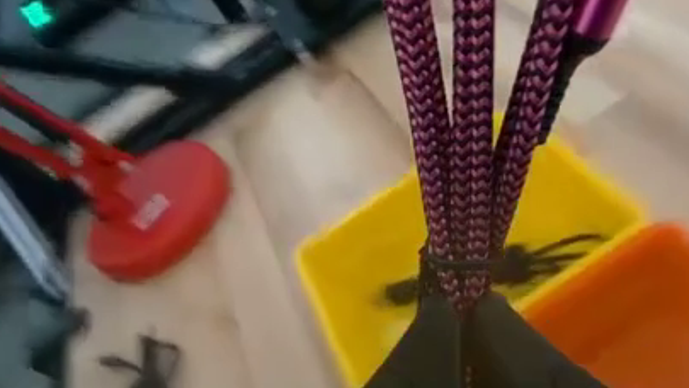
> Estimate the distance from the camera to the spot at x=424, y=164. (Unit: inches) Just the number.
3.6
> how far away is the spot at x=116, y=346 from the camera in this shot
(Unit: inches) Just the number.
17.9
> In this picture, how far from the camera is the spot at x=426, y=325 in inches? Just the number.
3.4
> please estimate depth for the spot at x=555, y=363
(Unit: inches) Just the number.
2.8
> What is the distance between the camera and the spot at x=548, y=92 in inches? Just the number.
3.3
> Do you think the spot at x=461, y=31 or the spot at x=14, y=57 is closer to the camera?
spot at x=461, y=31
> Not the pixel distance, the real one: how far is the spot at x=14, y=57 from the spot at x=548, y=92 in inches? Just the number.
21.6
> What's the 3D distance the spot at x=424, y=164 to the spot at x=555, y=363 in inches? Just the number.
1.5
